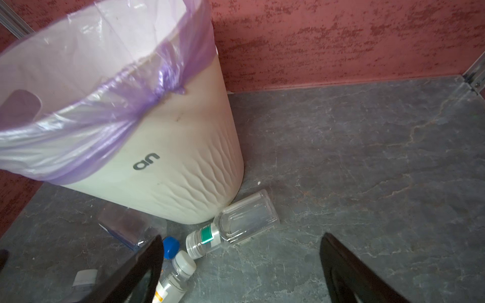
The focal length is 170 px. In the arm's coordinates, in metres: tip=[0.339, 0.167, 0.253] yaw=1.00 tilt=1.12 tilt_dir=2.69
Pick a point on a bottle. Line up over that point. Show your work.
Bottle: pixel (248, 218)
Spot straight below the gripper: (274, 268)
Offset right in the picture ≈ -0.036 m
Offset up in the picture ≈ 0.072 m
Picture right, in the arm's axes = (cos(yaw), sin(yaw)) = (cos(1.00), sin(1.00)) = (0.540, 0.841)
Picture up, in the arm's axes = (-sin(yaw), cos(yaw)) = (-0.841, 0.540)
Move = offset right × picture right + offset up × picture up = -0.036 × (0.540, 0.841) + 0.072 × (-0.841, 0.540) = (-0.080, 0.009) m
Goal = tip + move = (0.339, 0.167) + (-0.080, 0.009) = (0.259, 0.176) m
Length of the move = √((-0.080)² + 0.009²) = 0.081 m
Lined up before the move (within 0.02 m)? 0.081 ≥ 0.02, so no
